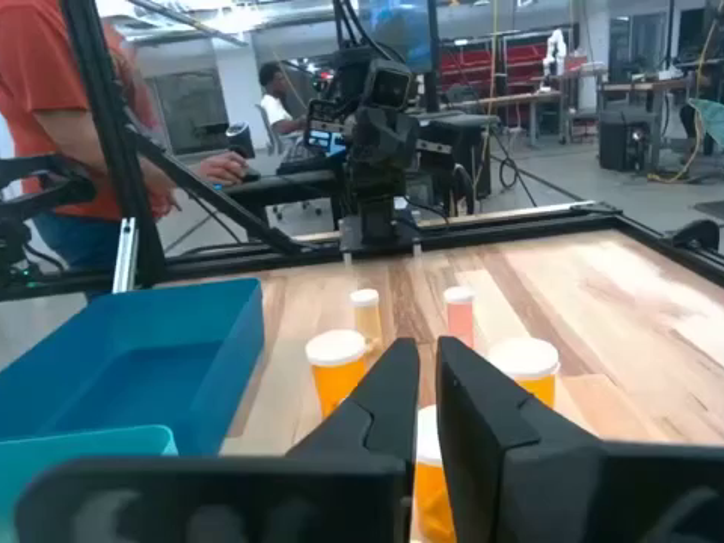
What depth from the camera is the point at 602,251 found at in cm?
57.5

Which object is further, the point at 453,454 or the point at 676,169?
the point at 676,169

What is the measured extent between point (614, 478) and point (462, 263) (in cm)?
58.5

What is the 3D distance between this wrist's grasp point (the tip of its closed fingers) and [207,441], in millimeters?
293

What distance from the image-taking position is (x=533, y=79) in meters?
3.522

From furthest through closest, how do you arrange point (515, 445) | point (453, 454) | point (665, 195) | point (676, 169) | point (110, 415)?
point (676, 169) > point (665, 195) > point (110, 415) > point (453, 454) > point (515, 445)

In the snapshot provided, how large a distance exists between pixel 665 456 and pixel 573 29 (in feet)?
13.499

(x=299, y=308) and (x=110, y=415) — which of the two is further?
(x=299, y=308)

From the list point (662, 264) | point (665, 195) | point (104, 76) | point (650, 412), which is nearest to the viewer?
point (650, 412)

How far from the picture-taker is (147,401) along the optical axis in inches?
18.19

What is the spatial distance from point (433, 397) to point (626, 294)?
44.4cm

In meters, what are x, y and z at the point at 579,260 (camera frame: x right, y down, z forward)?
(0.255, -0.013, 0.561)

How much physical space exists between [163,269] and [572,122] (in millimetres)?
3665

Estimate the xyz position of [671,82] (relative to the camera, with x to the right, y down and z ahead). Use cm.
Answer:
(206.0, -125.8, 316.3)

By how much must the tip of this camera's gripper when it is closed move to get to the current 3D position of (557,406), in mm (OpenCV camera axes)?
(125, 76, 230)

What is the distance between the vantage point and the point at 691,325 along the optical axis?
40.0 centimetres

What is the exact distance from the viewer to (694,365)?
0.353 meters

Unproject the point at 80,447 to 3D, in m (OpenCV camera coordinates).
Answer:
(-0.181, 0.113, 0.315)

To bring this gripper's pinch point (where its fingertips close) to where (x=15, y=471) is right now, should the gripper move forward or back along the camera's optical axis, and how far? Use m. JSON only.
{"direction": "forward", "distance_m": 0.212}

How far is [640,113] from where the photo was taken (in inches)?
127.74

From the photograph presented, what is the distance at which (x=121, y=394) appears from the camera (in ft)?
1.567

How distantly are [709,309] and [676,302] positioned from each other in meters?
0.027

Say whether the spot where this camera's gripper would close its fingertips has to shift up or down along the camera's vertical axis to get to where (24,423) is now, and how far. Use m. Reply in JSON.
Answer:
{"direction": "down", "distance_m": 0.108}

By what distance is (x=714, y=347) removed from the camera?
0.368 m

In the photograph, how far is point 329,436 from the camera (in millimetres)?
63

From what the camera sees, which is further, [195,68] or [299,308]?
[195,68]

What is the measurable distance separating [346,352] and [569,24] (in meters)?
3.886
